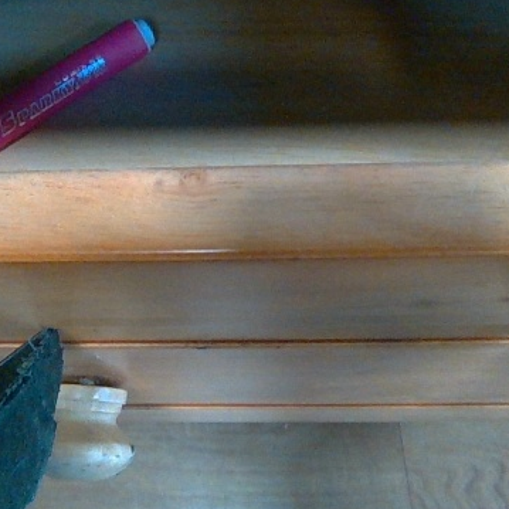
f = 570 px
Along the gripper's pointing direction, how far is the fingertip plane from the pink marker? -> 13 centimetres
left or right of the jaws: the partly open top drawer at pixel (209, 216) -> left
lateral delta fingertips to the knob -> 4 centimetres left
Left or right: which way must the jaws travel to line up with the pink marker? -> left
